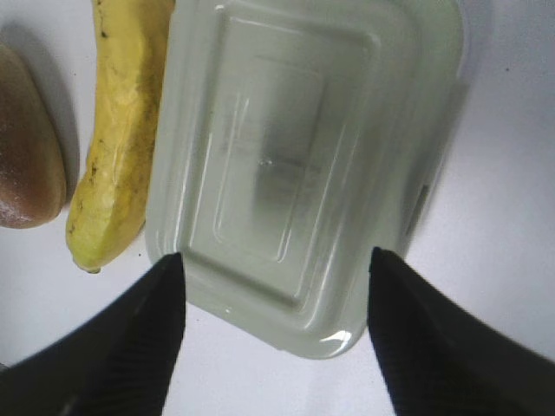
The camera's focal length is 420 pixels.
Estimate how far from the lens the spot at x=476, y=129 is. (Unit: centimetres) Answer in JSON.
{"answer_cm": 17.1}
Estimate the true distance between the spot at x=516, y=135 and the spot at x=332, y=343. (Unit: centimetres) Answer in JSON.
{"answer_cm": 10.6}
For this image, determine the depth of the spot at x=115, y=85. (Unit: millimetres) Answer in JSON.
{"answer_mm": 196}
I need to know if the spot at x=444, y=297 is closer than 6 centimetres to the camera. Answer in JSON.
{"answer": false}
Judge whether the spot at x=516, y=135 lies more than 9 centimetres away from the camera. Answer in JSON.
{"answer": true}
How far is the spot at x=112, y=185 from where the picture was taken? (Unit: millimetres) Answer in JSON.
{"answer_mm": 214}
